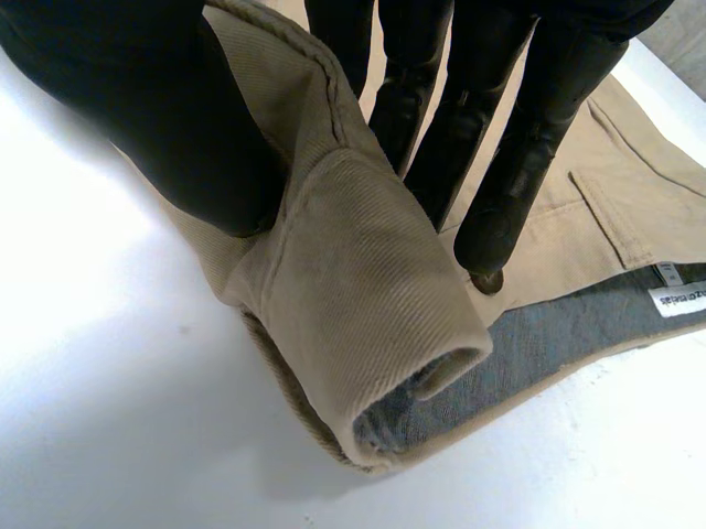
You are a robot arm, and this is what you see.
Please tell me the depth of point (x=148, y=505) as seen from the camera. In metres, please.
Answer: 0.108
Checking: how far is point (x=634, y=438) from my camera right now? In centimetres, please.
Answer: 17.9
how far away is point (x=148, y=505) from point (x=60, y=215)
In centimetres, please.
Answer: 9.3
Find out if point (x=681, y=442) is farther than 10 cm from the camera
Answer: Yes.
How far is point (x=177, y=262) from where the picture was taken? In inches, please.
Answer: 5.7
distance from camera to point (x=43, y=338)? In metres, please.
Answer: 0.120
